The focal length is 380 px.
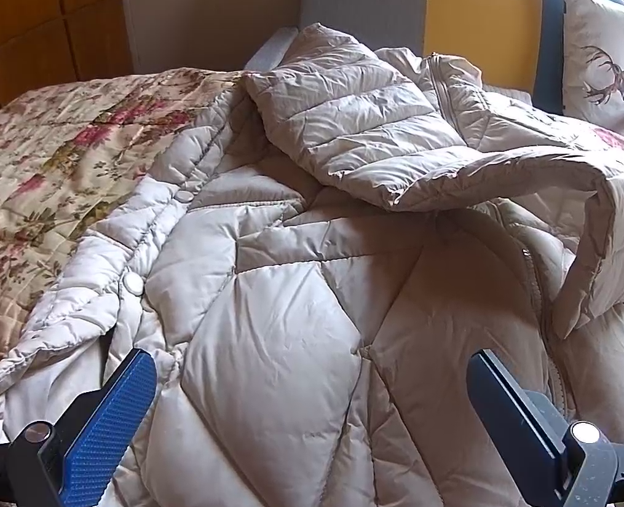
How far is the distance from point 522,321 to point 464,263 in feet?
0.195

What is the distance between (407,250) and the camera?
258 mm

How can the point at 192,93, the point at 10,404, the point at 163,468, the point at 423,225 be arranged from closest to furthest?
the point at 10,404 → the point at 163,468 → the point at 423,225 → the point at 192,93

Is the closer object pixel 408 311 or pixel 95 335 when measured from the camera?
pixel 95 335

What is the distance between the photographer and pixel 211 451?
0.545ft

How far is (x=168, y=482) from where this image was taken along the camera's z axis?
0.157 metres

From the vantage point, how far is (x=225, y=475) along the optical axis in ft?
0.527

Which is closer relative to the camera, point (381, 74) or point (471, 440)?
point (471, 440)

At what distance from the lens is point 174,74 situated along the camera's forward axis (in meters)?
0.546

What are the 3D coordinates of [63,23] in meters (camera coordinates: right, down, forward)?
(-0.855, -0.784, 0.913)

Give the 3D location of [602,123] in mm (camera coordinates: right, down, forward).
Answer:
(923, -407, 892)

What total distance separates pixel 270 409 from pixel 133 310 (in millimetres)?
103

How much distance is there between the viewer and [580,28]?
79.3 centimetres

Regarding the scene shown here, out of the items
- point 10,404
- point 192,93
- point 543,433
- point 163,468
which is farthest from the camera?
point 192,93

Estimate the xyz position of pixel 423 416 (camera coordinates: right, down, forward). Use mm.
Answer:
(55, 81, 172)

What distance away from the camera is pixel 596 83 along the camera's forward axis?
843 mm

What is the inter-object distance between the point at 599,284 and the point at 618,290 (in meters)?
0.048

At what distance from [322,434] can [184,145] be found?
25.5cm

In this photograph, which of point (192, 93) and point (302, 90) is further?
point (192, 93)

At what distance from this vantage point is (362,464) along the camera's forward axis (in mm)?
161

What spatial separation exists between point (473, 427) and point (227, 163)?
284mm

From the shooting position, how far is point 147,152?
0.398 meters

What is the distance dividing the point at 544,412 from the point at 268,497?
137mm
